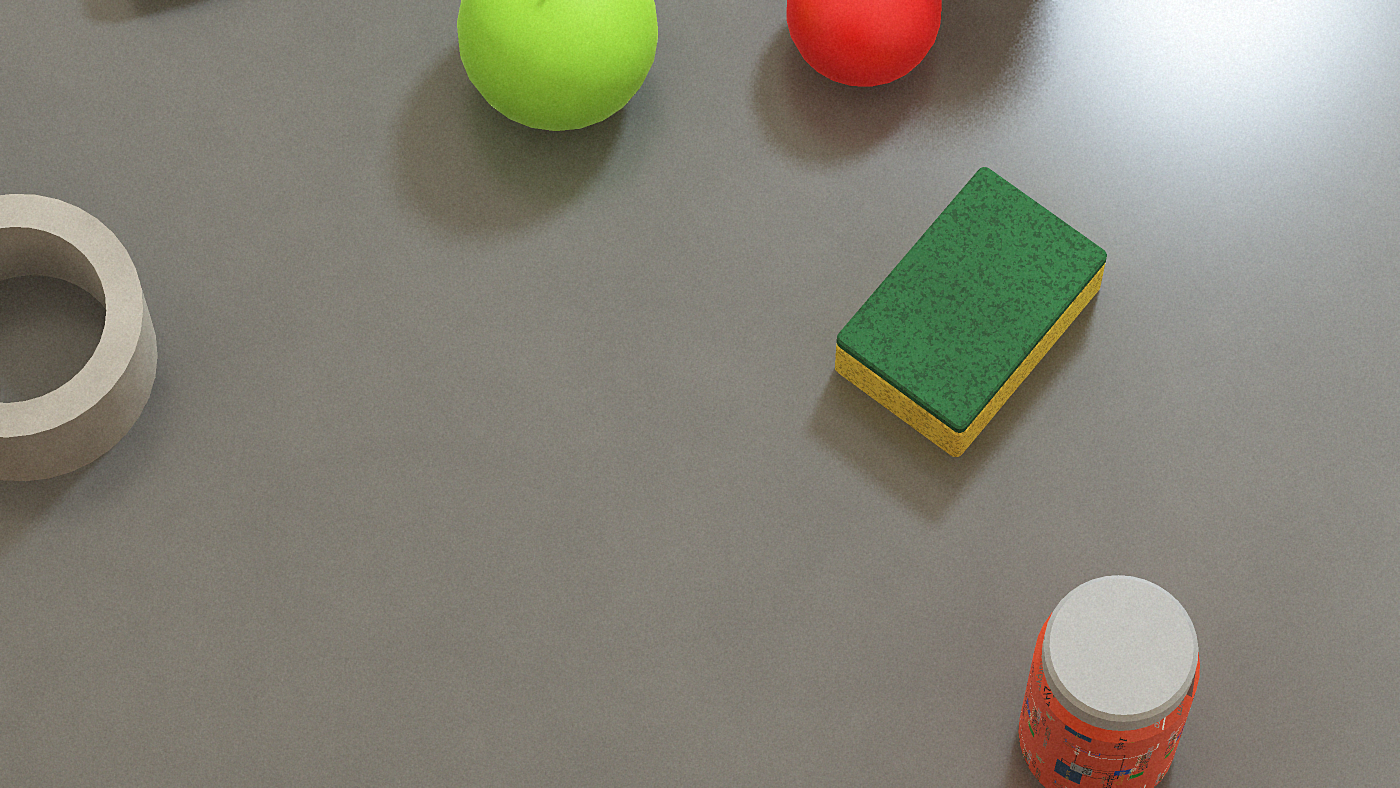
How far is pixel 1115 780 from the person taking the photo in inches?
64.36

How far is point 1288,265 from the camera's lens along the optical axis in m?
1.762

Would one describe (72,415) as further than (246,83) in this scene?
No

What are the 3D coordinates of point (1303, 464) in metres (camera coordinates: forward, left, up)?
(1.729, -0.243, -0.028)

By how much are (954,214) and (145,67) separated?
34.7cm

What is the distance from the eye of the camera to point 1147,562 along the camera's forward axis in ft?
5.621

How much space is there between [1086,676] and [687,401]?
0.240 metres

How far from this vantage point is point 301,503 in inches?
67.86

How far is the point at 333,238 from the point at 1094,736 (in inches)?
15.54

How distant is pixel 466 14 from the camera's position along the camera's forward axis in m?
1.743

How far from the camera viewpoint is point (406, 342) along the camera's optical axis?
1.750 meters

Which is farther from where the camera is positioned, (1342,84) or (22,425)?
(1342,84)

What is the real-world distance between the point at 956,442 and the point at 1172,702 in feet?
0.592

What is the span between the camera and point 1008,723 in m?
1.688

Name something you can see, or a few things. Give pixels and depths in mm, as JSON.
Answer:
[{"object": "sponge", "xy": [969, 311], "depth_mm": 1718}]

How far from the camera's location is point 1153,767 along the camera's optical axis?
1.637m

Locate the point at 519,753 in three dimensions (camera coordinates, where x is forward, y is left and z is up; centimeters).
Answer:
(168.4, 7.1, -14.1)
